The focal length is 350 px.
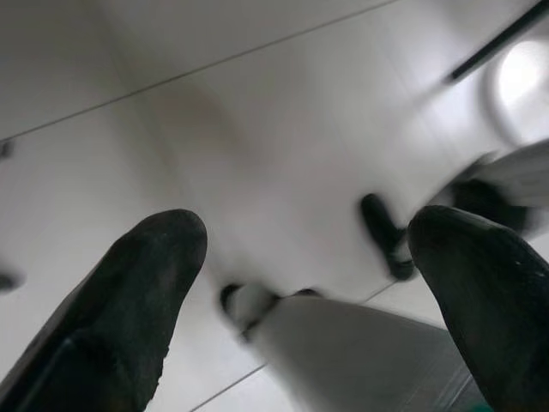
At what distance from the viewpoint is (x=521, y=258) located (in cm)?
6.6

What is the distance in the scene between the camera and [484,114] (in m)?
0.847

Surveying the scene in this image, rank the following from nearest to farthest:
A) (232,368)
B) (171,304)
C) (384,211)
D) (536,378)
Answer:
(536,378)
(171,304)
(232,368)
(384,211)

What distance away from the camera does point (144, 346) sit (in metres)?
0.065

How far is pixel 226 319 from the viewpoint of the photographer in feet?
1.948

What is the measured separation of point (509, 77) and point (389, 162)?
387mm

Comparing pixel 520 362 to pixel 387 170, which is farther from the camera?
pixel 387 170

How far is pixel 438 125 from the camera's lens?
819mm

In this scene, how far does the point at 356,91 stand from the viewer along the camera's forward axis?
0.804 m

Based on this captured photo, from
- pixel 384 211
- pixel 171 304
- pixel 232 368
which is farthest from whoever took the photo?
pixel 384 211

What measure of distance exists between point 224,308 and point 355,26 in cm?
70.9

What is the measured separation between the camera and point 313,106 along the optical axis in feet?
2.588

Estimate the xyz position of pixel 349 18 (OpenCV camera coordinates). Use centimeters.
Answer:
(16.7, -45.1, 83.9)

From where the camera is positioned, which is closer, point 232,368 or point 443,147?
point 232,368

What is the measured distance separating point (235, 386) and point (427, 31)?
90.2cm

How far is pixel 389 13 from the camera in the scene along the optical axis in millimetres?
855

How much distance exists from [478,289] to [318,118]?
2.452 feet

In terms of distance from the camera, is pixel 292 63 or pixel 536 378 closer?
pixel 536 378

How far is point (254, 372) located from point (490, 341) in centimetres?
58.7

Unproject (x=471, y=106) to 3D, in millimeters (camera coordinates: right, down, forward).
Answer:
(464, -238, 843)

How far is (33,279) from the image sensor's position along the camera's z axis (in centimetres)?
56.0

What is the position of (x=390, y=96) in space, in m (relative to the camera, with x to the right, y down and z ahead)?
(0.258, -0.253, 0.812)
